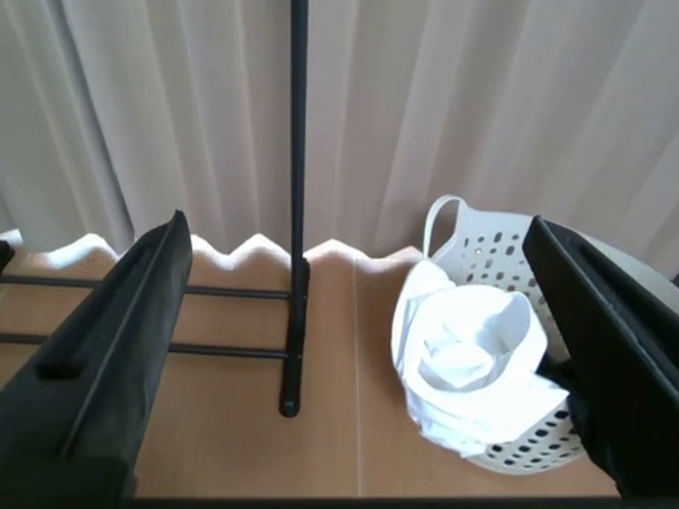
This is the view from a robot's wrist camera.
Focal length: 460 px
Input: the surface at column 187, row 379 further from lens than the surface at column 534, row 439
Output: yes
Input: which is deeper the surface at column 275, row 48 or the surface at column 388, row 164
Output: the surface at column 388, row 164
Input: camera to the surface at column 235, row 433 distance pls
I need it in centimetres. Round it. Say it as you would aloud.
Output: eighty-six centimetres
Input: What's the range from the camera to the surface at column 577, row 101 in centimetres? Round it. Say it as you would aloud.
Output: eighty-nine centimetres
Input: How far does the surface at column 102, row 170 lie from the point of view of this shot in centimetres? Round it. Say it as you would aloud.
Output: ninety-five centimetres
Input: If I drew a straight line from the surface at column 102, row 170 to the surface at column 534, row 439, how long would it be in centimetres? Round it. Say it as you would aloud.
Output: ninety-five centimetres
